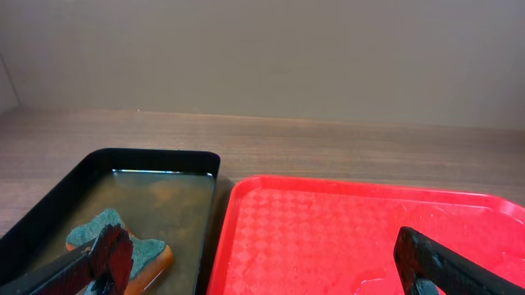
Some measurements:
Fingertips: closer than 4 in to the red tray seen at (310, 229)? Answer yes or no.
No.

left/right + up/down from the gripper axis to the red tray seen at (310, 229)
2.3 in right and 6.2 in down.

